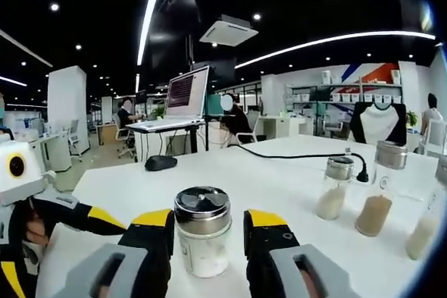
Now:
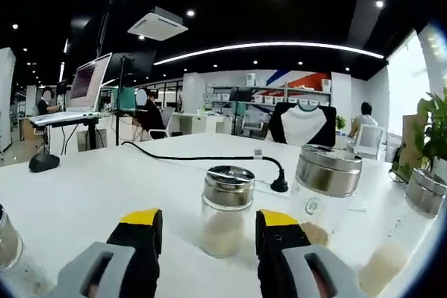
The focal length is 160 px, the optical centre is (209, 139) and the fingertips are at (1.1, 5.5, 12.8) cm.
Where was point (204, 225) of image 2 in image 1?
[321, 198]
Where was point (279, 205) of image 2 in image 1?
[363, 191]
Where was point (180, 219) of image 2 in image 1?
[300, 199]
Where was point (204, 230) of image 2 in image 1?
[321, 201]
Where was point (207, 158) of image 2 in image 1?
[310, 156]
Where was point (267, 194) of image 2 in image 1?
[356, 184]
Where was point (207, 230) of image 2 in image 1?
[323, 201]
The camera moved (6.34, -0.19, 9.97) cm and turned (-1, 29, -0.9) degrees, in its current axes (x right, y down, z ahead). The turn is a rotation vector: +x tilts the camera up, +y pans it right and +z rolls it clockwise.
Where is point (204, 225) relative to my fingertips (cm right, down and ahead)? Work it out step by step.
In image 1: (321, 198)
Lens distortion: too large to triangulate
Depth ≈ 13.8 cm
Right of the camera ≈ -0.5 cm
Down from the camera ≈ 8.3 cm
Offset = (right, down, depth) − fingertips = (-0.5, 8.3, 13.8) − (1.1, 5.5, 12.8) = (-1.6, 2.8, 1.0) cm
Is that point where the fingertips would close? no
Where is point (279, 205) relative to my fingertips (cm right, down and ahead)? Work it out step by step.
In image 1: (363, 191)
Lens distortion: too large to triangulate
Depth ≈ 23.4 cm
Right of the camera ≈ 11.9 cm
Down from the camera ≈ 11.0 cm
Offset = (right, down, depth) − fingertips = (11.9, 11.0, 23.4) − (1.1, 5.5, 12.8) = (10.8, 5.5, 10.6) cm
Is that point where the fingertips would close? no
